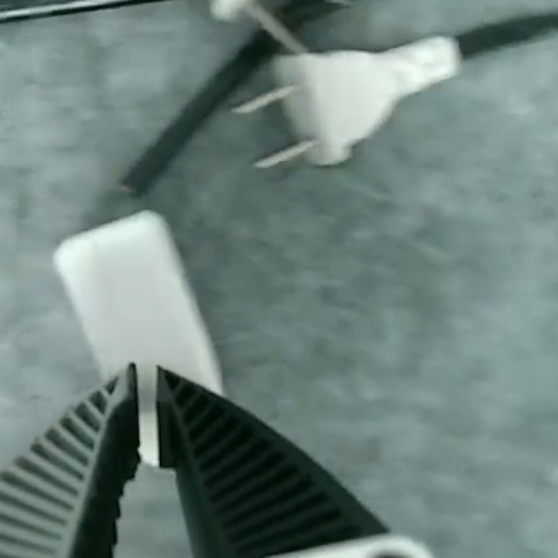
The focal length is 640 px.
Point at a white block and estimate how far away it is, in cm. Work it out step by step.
Location: (129, 290)
Edge pixels: (95, 358), (200, 315)
Size in the image = sqrt((200 - 95)**2 + (358 - 315)**2) = 113 px
Real size ~ 2.4 cm
Depth = focal length * real size / size in the image = 640 * 2.4 / 113 = 13.6 cm
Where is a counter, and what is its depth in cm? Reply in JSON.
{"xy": [493, 360], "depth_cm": 14.3}
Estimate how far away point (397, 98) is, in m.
0.127
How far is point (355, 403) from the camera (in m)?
0.144
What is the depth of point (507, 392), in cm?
14.5
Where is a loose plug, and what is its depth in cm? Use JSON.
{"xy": [345, 92], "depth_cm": 12.4}
